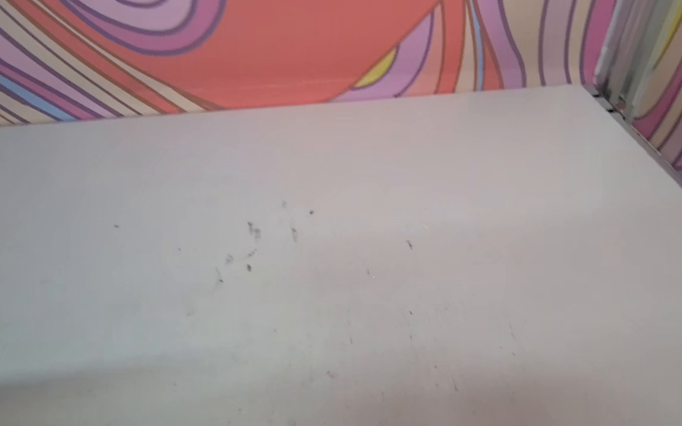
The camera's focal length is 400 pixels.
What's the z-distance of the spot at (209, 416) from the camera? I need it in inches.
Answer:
around 7 inches
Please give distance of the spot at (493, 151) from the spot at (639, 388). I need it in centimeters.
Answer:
around 19 centimeters
